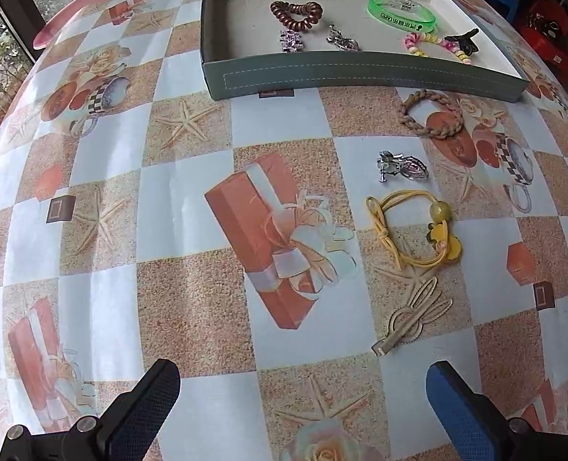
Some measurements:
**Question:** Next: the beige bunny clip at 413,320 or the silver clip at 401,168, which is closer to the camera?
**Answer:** The beige bunny clip

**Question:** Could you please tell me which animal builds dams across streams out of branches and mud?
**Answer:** The beaver builds dams out of branches and mud.

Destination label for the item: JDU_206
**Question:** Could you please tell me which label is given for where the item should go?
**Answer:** The item should go to the place labelled JDU_206.

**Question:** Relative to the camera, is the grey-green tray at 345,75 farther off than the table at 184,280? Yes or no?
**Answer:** Yes

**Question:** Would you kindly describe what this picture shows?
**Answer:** A gripper's two dark fingers reach over a table with a patterned checked cloth, where small hair accessories lie in front of and inside a tray.

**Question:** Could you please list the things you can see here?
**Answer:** I can see a tray, several hair ties or bracelets, some small clips, a patterned tablecloth and two dark gripper fingers.

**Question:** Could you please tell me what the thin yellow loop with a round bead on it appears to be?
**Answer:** It appears to be a hair tie with a bead and a small yellow charm.

